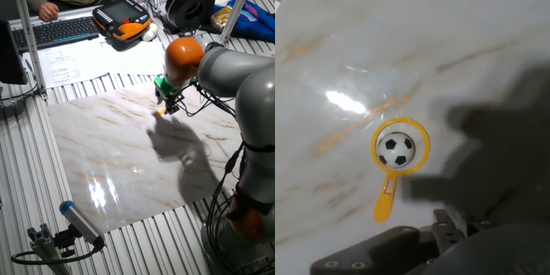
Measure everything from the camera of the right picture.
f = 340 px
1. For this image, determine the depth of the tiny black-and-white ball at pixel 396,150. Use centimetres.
32
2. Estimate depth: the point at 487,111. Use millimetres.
356
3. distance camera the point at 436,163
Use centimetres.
36
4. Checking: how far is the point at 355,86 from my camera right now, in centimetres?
35
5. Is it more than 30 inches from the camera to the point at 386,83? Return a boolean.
False
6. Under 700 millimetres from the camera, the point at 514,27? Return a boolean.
True
